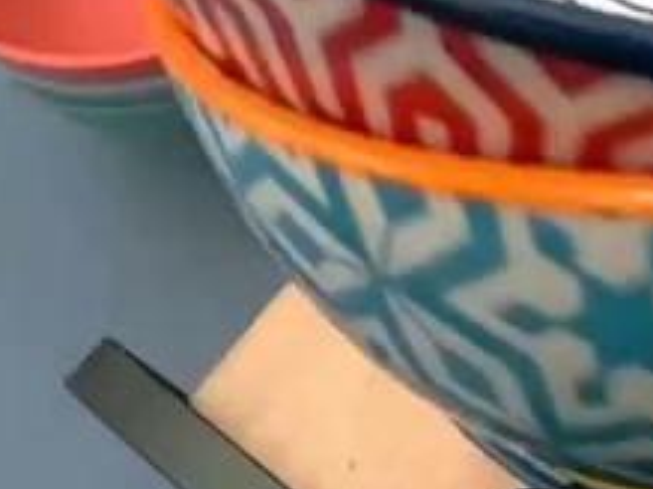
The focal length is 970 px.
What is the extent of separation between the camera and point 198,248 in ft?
1.289

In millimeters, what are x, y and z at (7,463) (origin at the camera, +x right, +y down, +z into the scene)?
(-117, 83, 372)

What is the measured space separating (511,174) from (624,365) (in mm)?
18

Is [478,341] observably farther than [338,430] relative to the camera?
No

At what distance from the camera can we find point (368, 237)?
78 millimetres

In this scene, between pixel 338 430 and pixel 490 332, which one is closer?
pixel 490 332

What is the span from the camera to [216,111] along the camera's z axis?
0.086 metres

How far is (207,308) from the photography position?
0.381m

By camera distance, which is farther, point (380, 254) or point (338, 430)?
point (338, 430)

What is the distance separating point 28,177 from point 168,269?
7.7cm

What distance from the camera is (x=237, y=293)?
0.381m

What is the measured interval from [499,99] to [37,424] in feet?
1.129

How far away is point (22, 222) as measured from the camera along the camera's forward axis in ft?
1.362

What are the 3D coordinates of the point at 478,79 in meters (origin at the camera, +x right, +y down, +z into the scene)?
(0.010, -0.010, 0.062)

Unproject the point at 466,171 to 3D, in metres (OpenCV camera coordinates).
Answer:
(0.010, -0.005, 0.067)

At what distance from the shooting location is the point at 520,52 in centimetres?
5.9

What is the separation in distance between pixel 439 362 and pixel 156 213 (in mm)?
327

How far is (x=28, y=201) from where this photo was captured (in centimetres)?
41.9

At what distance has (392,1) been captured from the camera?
0.199 feet

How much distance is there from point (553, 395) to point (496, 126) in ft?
0.082

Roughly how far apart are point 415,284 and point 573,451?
0.074 ft
